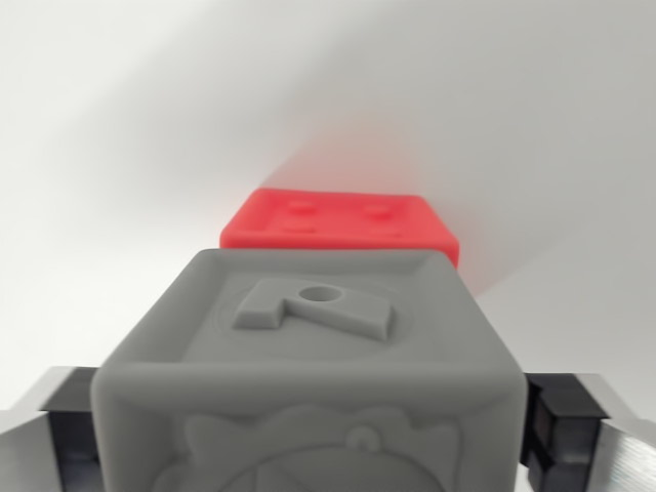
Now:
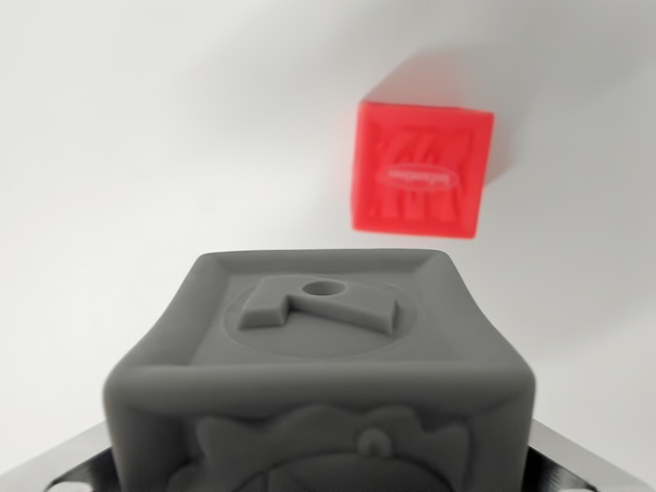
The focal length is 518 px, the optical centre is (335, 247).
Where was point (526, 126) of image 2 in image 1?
[518, 221]
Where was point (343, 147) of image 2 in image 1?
hidden
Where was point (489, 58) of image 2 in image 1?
[456, 121]
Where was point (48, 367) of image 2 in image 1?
out of view
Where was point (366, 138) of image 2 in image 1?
hidden
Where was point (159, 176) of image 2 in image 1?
out of view
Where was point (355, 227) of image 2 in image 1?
hidden
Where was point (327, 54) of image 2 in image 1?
[198, 118]
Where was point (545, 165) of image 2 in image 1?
[550, 278]
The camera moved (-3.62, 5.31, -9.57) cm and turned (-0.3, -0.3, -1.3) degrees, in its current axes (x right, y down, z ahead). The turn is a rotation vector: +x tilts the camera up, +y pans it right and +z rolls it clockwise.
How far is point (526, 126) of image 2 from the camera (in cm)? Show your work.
In image 1: (518, 221)
Lens distortion: small
With the camera's turn undone = (518, 221) rotated by (0.3, 0.3, 1.3) degrees = (522, 222)
Disparity in y = 222 - 126 = 96 px
Pixels from centre = 222 - 247 = -25 px
Depth = (focal length × move down - pixels from centre × move ahead) / disparity = (518 × 5.31 - (-25) × (-9.57)) / 96 = (2750.58 - 239.25) / 96 = 2511.33 / 96 = 26.2 cm
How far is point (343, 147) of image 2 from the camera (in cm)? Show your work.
In image 1: hidden, so can't triangulate
Depth by eye ≈ 26.7 cm
